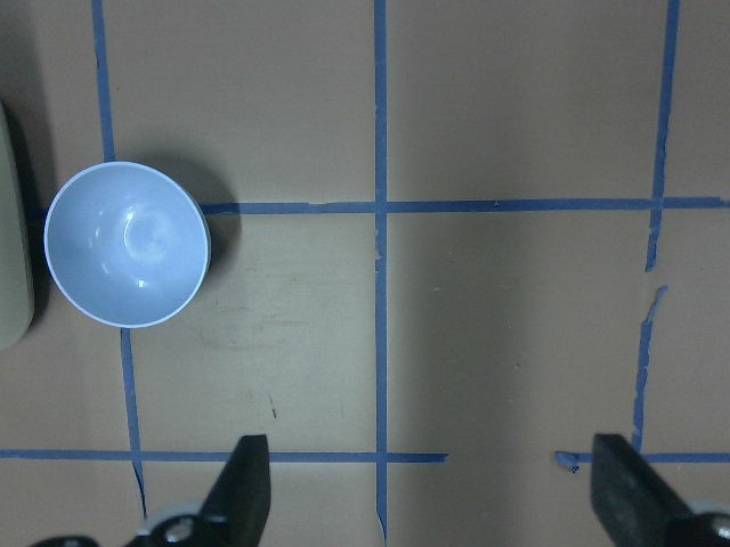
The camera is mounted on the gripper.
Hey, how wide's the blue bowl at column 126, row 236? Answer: Roughly 133 millimetres
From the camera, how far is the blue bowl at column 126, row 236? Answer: Roughly 479 millimetres
